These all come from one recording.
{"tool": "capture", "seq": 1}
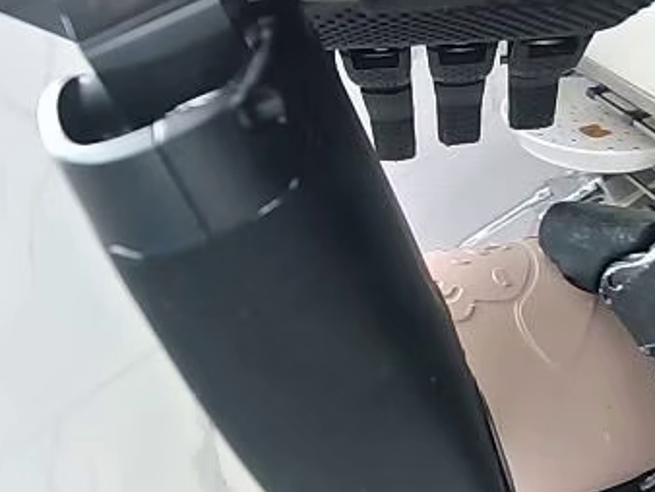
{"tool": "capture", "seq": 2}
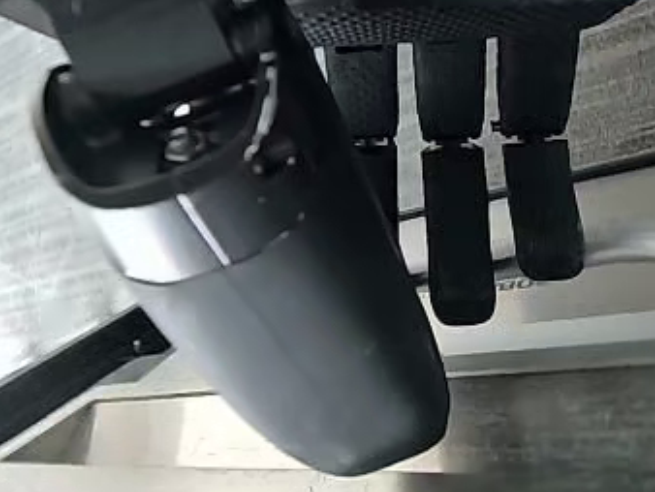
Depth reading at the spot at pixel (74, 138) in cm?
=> 6.5 cm
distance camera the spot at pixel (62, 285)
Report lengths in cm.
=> 116.9 cm
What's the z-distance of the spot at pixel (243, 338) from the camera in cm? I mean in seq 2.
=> 7.1 cm
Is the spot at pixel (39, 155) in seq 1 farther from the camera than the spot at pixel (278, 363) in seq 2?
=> yes
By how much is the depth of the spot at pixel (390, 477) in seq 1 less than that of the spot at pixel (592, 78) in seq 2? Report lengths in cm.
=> 46.8 cm
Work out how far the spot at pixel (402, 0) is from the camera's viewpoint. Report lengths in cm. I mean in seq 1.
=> 6.2 cm
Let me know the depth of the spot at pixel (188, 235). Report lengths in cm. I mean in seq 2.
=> 6.3 cm
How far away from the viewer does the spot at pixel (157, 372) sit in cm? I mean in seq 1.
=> 65.8 cm
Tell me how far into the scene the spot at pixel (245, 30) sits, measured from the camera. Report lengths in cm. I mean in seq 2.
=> 6.1 cm
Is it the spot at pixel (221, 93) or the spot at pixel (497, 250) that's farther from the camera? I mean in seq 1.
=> the spot at pixel (497, 250)
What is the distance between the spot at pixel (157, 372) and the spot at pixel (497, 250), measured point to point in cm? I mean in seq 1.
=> 56.5 cm
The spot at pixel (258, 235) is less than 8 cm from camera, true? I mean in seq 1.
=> yes
